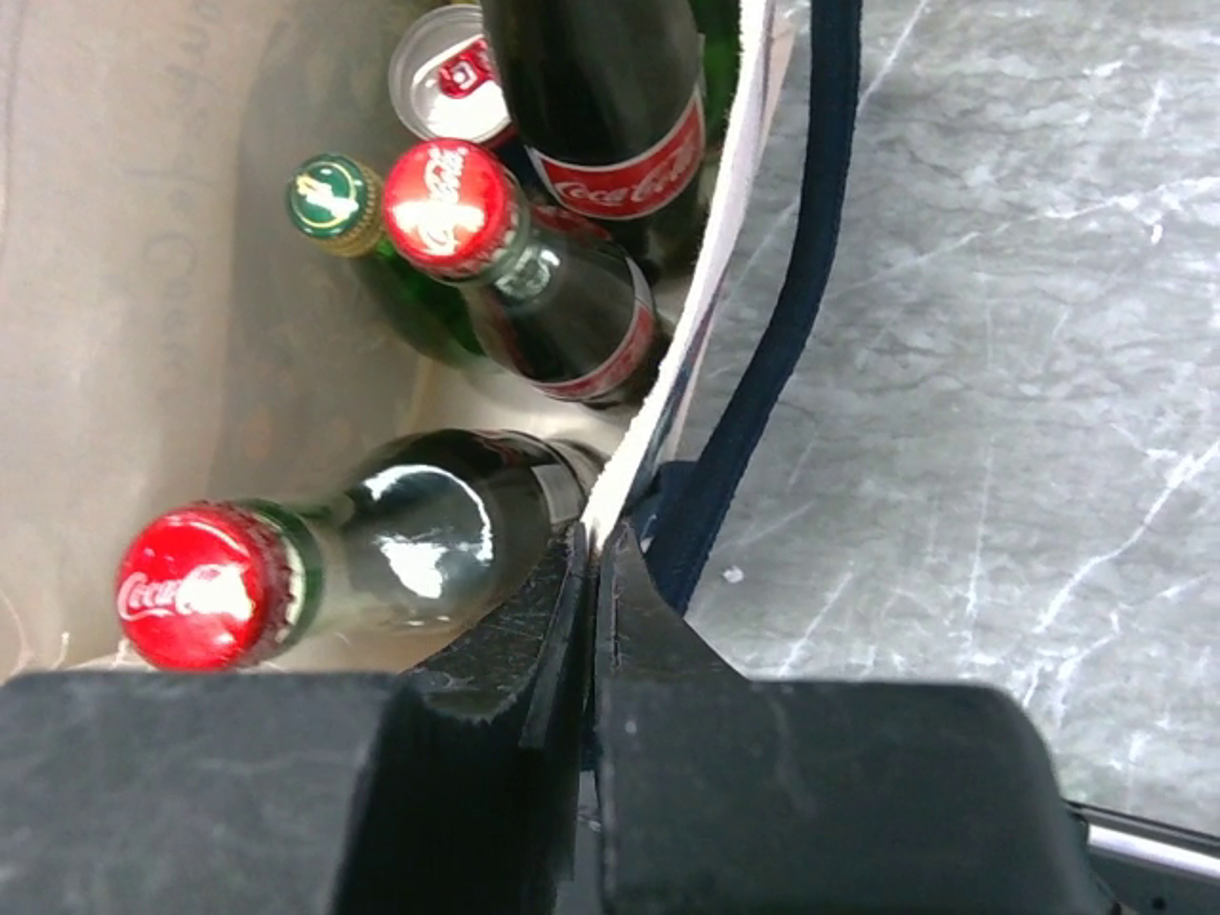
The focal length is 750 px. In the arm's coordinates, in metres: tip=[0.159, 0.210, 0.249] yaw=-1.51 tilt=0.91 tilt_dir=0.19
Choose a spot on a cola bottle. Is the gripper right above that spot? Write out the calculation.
Cola bottle: pixel (447, 515)
Where the gripper would land: (691, 499)
Error right in the image ≈ -0.045 m
Error up in the image ≈ 0.003 m
Image right, in the arm's axes = (cos(yaw), sin(yaw)) = (cos(-1.51), sin(-1.51)) = (0.061, -0.998)
Image up, in the arm's axes = (-sin(yaw), cos(yaw)) = (0.998, 0.061)
Move = error right × image right + error up × image up = -0.045 × (0.061, -0.998) + 0.003 × (0.998, 0.061) = (0.000, 0.045) m
Goal = tip + move = (0.159, 0.210) + (0.000, 0.045) = (0.159, 0.255) m
Length of the move = √(0.000² + 0.045²) = 0.045 m
Lined up (within 0.02 m)? 0.045 ≥ 0.02, so no
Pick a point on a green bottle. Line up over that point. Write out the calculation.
Green bottle: pixel (332, 189)
Where the gripper would land: (691, 499)
Error right in the image ≈ -0.087 m
Error up in the image ≈ 0.094 m
Image right, in the arm's axes = (cos(yaw), sin(yaw)) = (cos(-1.51), sin(-1.51)) = (0.061, -0.998)
Image up, in the arm's axes = (-sin(yaw), cos(yaw)) = (0.998, 0.061)
Move = error right × image right + error up × image up = -0.087 × (0.061, -0.998) + 0.094 × (0.998, 0.061) = (0.089, 0.093) m
Goal = tip + move = (0.159, 0.210) + (0.089, 0.093) = (0.248, 0.303) m
Length of the move = √(0.089² + 0.093²) = 0.129 m
Already lined up (within 0.02 m)? 0.129 ≥ 0.02, so no
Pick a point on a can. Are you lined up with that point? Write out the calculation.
Can: pixel (447, 96)
Where the gripper would land: (691, 499)
Error right in the image ≈ -0.076 m
Error up in the image ≈ 0.148 m
Image right, in the arm's axes = (cos(yaw), sin(yaw)) = (cos(-1.51), sin(-1.51)) = (0.061, -0.998)
Image up, in the arm's axes = (-sin(yaw), cos(yaw)) = (0.998, 0.061)
Move = error right × image right + error up × image up = -0.076 × (0.061, -0.998) + 0.148 × (0.998, 0.061) = (0.143, 0.085) m
Goal = tip + move = (0.159, 0.210) + (0.143, 0.085) = (0.302, 0.295) m
Length of the move = √(0.143² + 0.085²) = 0.166 m
Lined up (within 0.02 m)? 0.166 ≥ 0.02, so no
